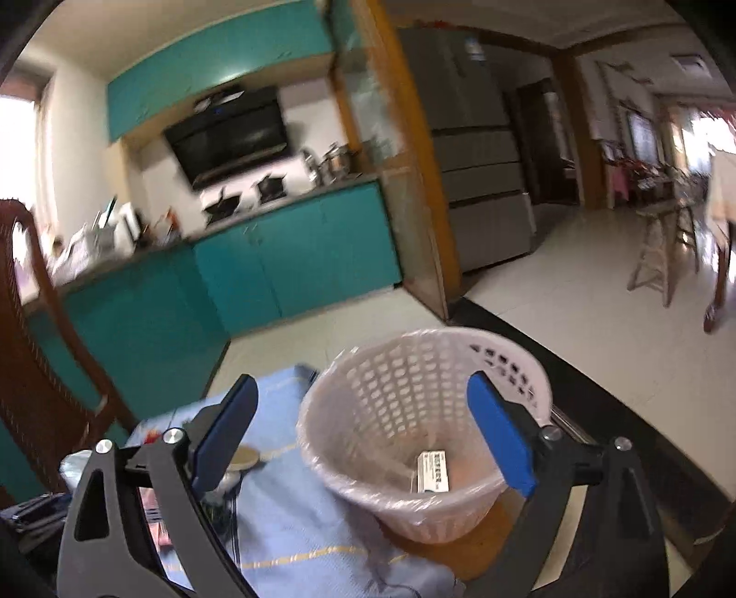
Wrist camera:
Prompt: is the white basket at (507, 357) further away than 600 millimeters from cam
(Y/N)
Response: N.

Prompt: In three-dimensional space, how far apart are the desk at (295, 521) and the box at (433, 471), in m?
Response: 0.236 meters.

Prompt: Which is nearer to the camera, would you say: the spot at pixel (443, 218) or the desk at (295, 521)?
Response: The desk at (295, 521).

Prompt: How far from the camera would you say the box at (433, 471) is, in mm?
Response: 366 millimeters.

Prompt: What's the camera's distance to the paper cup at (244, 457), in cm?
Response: 27.6 centimeters.

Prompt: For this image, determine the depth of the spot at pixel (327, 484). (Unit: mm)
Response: 210 millimeters.

